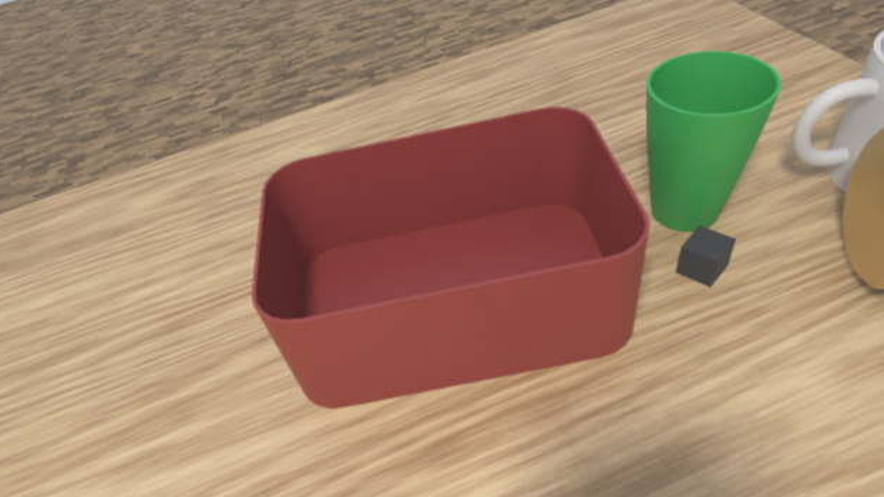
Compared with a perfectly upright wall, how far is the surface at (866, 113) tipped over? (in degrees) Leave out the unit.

0

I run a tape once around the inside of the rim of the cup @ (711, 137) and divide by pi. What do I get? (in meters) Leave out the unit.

0.06

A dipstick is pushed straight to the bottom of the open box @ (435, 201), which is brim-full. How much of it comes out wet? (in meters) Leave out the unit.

0.07

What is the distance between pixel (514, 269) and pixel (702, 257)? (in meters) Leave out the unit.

0.11

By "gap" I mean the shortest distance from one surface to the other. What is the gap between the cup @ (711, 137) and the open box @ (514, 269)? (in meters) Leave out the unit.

0.03

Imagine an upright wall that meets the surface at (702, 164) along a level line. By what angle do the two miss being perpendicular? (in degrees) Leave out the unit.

82

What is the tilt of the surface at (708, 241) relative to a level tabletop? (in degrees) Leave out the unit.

0

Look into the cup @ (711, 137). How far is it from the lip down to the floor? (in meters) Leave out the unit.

0.09

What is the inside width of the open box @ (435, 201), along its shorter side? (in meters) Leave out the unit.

0.13

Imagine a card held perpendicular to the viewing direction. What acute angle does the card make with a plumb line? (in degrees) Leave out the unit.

43

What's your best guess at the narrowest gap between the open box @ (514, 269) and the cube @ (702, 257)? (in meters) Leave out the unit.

0.03

